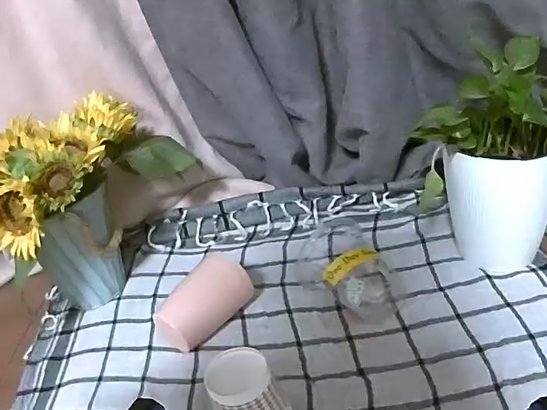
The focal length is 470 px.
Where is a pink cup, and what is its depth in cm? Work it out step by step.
Position in the image: (217, 287)
Edge pixels: (166, 340), (240, 265)
Size in the image = √((240 - 166)² + (340 - 265)²) = 105 px
Actual size ≈ 12.1 cm
Distance from the camera = focal length × actual size / size in the image = 470 × 12.1 / 105 = 54.2 cm
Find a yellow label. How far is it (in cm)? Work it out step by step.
Position in the image: (349, 260)
Edge pixels: (323, 280), (370, 247)
Size in the image = √((370 - 323)² + (280 - 247)²) = 57 px
Actual size ≈ 6.1 cm
Distance from the camera = focal length × actual size / size in the image = 470 × 6.1 / 57 = 50.3 cm
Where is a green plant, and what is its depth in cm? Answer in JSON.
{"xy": [502, 111], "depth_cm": 46.2}
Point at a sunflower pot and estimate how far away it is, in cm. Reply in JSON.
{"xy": [81, 256], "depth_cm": 55.4}
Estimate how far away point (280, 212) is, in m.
0.70
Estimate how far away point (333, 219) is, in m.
0.70
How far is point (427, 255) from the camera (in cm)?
61.5
